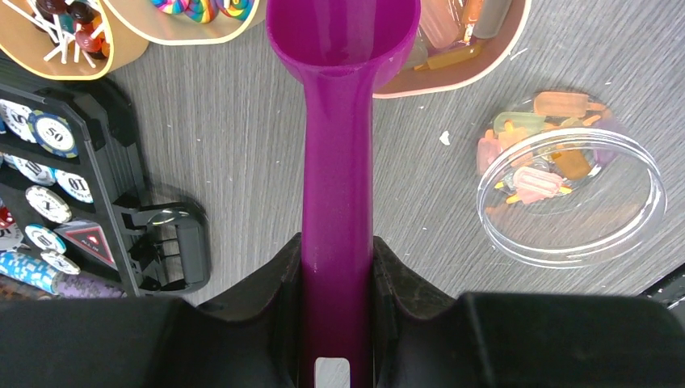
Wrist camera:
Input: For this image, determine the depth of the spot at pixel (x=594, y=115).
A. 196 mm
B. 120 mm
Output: A. 196 mm
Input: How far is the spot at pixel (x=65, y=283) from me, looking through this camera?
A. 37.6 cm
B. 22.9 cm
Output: A. 37.6 cm
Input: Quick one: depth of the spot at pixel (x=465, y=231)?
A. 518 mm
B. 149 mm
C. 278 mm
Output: C. 278 mm
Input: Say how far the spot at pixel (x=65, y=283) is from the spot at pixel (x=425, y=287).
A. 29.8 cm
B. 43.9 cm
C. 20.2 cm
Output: B. 43.9 cm
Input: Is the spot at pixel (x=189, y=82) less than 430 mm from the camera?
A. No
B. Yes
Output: B. Yes
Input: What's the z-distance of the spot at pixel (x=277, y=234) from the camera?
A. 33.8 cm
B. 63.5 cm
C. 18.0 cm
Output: A. 33.8 cm
